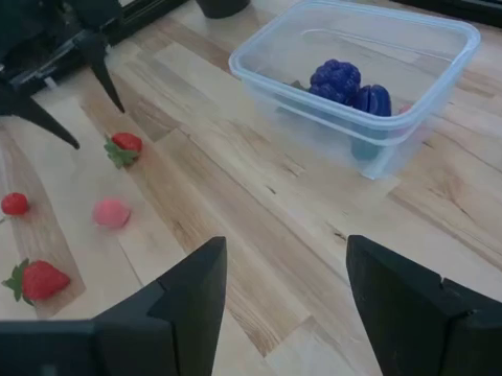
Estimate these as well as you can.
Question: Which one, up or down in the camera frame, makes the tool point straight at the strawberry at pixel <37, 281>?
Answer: down

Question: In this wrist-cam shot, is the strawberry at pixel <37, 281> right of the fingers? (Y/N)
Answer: N

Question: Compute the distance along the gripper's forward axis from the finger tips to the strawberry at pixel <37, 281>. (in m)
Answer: 0.145 metres

